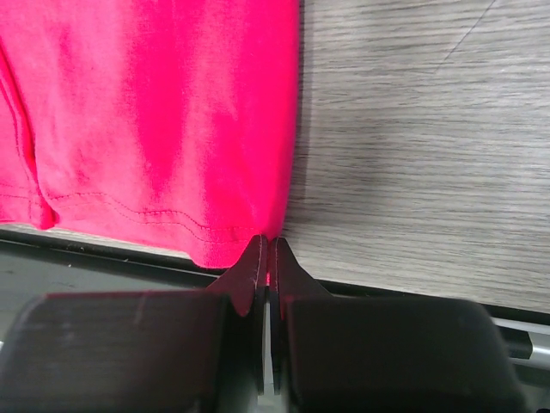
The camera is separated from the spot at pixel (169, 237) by 7 inches.
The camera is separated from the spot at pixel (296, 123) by 5 inches.
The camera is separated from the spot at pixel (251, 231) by 6 inches.
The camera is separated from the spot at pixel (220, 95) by 5 inches.
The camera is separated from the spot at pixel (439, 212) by 5 inches.
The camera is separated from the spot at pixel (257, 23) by 4 inches.
